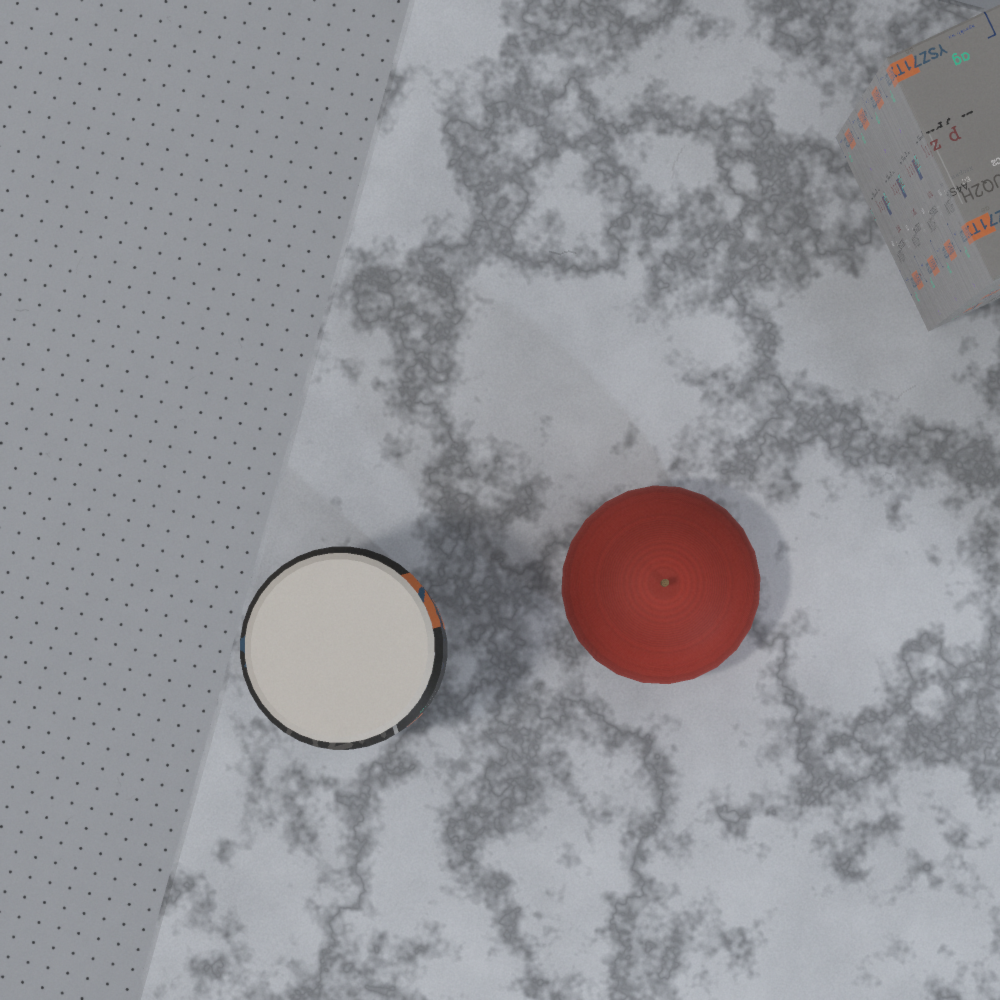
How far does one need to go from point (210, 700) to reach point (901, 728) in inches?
29.23

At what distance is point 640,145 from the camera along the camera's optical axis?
4.966ft

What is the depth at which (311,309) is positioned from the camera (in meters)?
2.199

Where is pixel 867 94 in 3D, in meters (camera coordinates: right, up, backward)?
(0.117, 0.129, -1.390)

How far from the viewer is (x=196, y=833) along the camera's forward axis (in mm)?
1504

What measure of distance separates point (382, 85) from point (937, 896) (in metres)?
0.809

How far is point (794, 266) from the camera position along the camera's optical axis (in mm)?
1512

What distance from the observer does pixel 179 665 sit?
2.192 metres

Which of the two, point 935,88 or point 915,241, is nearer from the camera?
point 935,88

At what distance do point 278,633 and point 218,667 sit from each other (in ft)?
2.739

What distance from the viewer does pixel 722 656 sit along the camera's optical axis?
1.465 metres

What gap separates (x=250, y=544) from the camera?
2194 mm

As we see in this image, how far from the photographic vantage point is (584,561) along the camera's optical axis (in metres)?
1.457

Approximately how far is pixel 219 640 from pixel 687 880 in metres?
0.721

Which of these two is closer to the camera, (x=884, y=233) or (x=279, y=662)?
(x=279, y=662)

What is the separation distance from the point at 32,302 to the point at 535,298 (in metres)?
0.732

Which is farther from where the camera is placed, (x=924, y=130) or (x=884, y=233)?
(x=884, y=233)

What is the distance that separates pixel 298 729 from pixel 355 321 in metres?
0.201

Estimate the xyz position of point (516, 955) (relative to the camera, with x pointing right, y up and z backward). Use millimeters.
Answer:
(6, -157, -1503)

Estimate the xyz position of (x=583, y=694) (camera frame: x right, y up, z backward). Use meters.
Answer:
(0.029, -0.067, -1.506)

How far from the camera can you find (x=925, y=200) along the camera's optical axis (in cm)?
137.3
